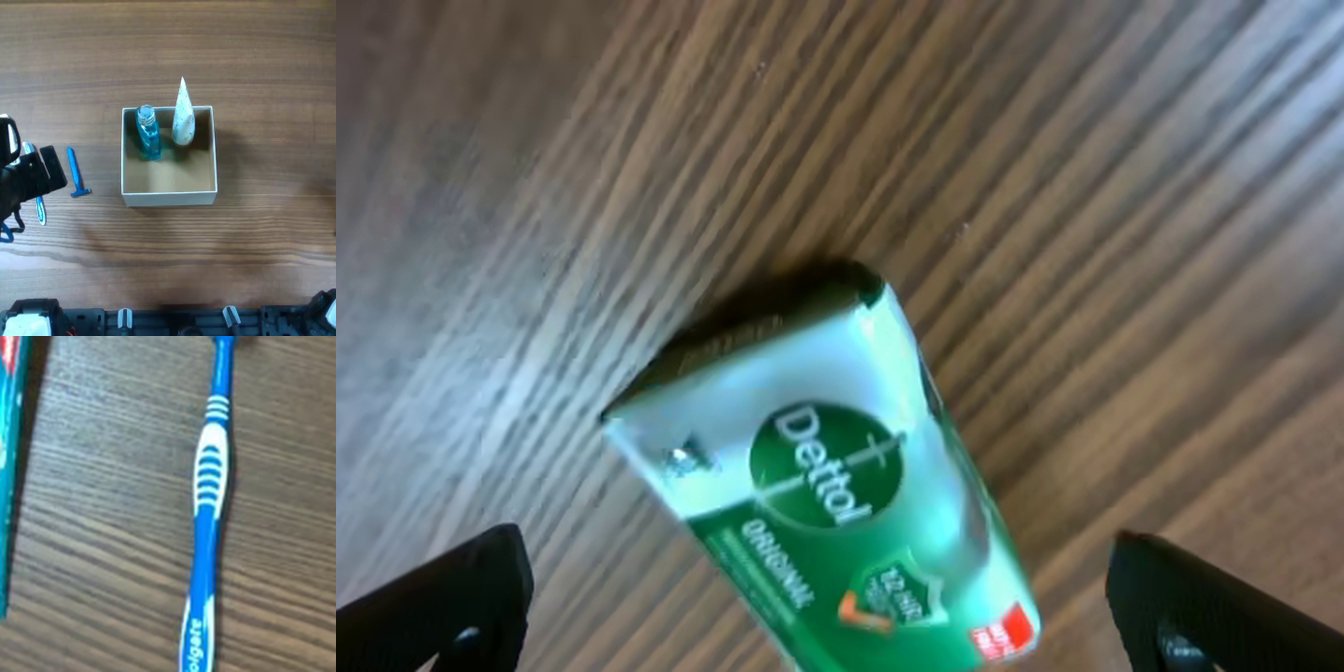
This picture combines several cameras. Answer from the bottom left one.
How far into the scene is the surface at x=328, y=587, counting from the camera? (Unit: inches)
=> 11.4
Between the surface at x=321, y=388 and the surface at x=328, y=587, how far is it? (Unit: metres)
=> 0.085
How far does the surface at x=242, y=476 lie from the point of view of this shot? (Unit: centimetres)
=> 29.6
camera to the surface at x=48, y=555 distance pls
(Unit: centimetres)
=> 30.7
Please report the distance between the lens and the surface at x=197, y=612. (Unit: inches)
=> 11.3
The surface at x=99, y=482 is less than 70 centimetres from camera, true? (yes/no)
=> yes
